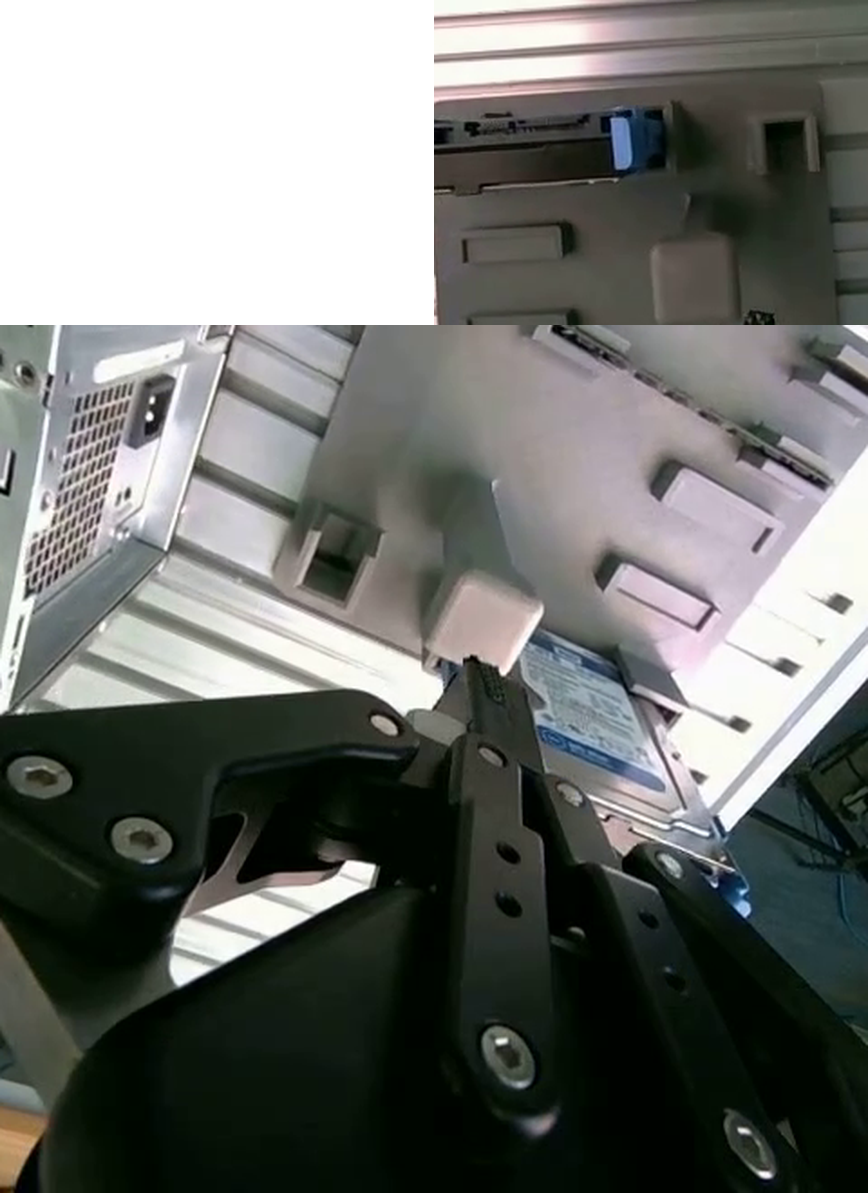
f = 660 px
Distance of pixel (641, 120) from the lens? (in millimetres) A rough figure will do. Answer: 213 mm
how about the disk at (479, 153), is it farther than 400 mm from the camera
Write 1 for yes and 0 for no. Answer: 0
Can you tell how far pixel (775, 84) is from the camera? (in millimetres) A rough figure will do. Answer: 357 mm
